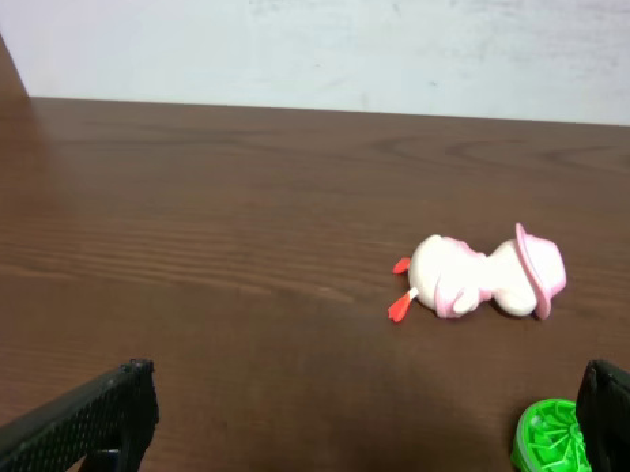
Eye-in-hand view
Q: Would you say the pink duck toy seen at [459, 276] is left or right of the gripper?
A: right
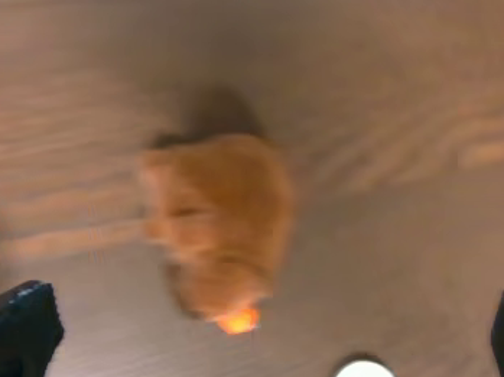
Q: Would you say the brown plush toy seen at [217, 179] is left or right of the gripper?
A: left
